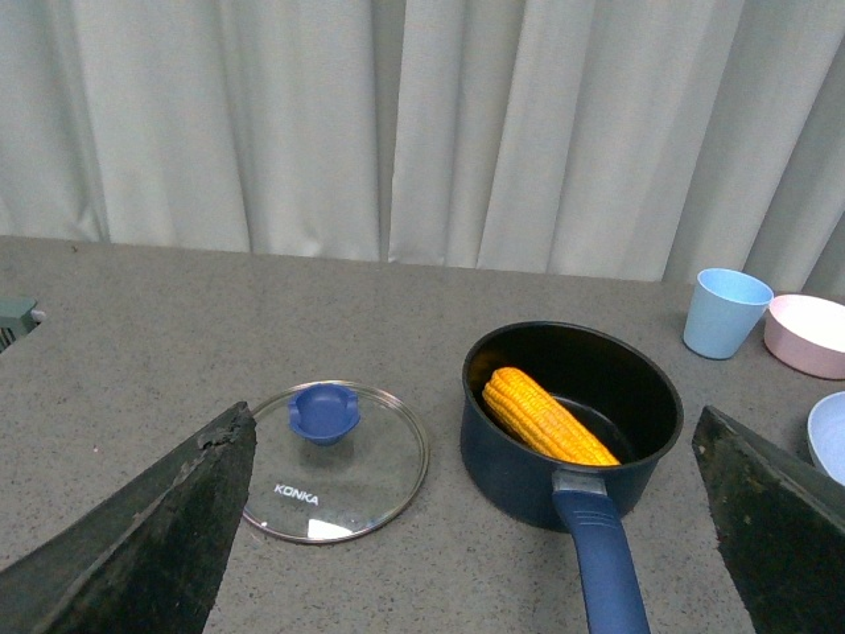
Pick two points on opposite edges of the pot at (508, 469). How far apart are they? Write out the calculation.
Real size ≈ 13.5 cm
Edges: (464, 459), (643, 488)
Size in the image = √((643 - 464)² + (488 - 459)²) = 181 px
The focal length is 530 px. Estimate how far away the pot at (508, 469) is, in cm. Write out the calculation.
Distance from the camera = focal length × real size / size in the image = 530 × 13.5 / 181 = 39.5 cm
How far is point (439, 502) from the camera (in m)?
0.411
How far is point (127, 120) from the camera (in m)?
0.645
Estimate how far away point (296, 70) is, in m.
0.609
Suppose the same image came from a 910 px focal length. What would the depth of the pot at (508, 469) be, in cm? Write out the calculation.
Distance from the camera = focal length × real size / size in the image = 910 × 13.5 / 181 = 67.9 cm
